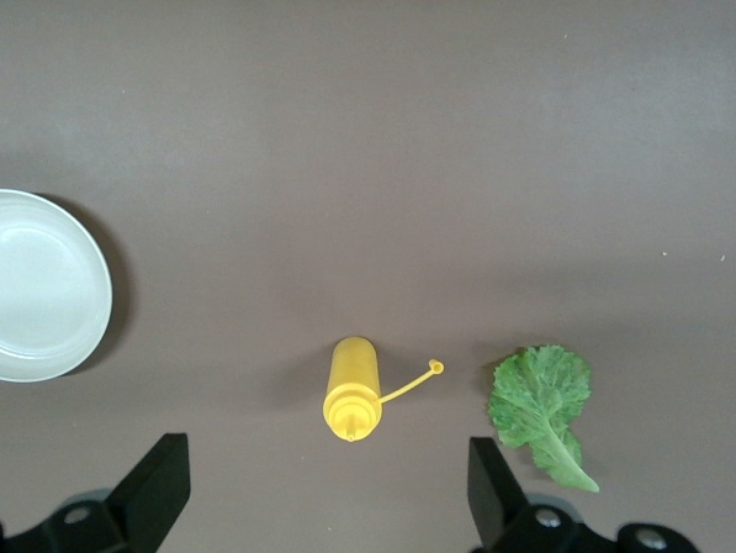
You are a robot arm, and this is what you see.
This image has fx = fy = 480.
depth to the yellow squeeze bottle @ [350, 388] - 387mm
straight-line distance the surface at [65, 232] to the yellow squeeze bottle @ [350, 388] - 338mm
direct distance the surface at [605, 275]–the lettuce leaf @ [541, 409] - 159mm
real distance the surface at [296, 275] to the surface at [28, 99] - 318mm
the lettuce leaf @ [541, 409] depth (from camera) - 514mm
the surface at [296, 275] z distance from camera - 505mm
